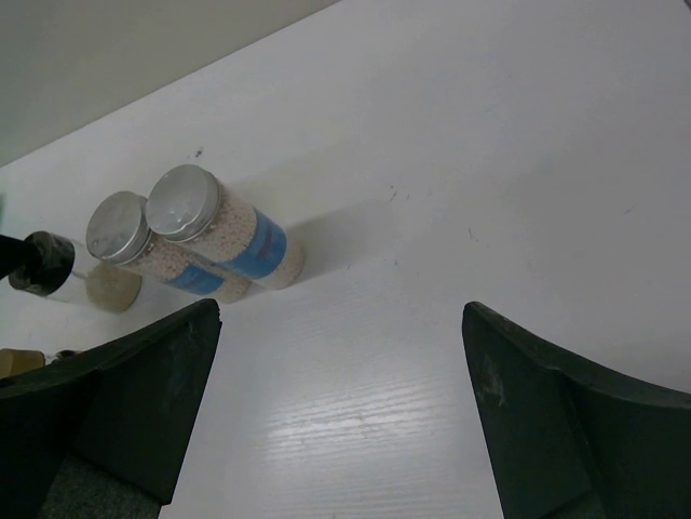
- In this picture, how far from the camera is pixel (374, 271)? Measure in centimeters. Digits only.
= 39.5
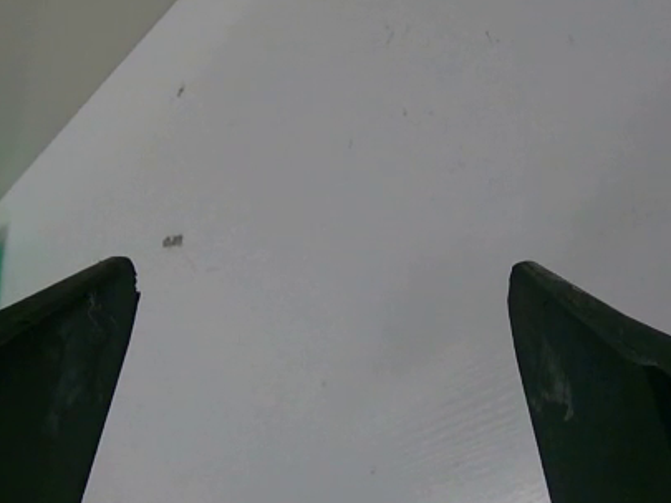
- In this picture, how far from the camera is pixel (113, 207)? Measure in centimeters. Digits only.
= 66.6
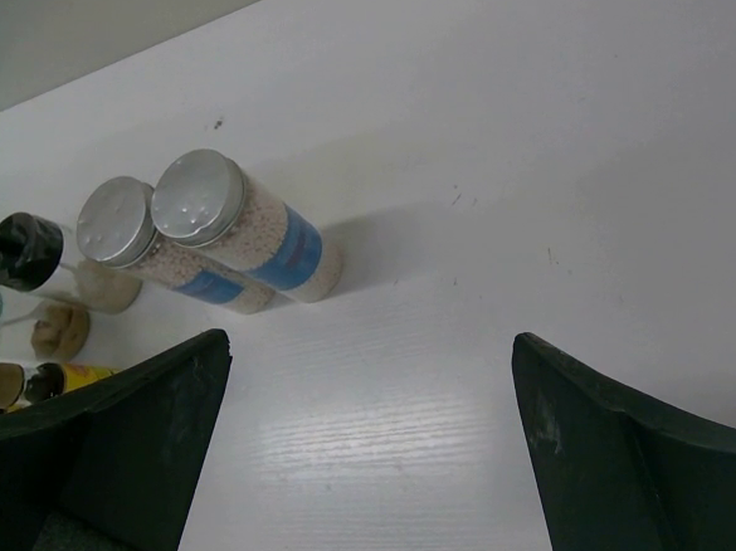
- In this picture, how far from the camera is pixel (11, 82)? Measure in centimeters. Digits only.
= 63.5
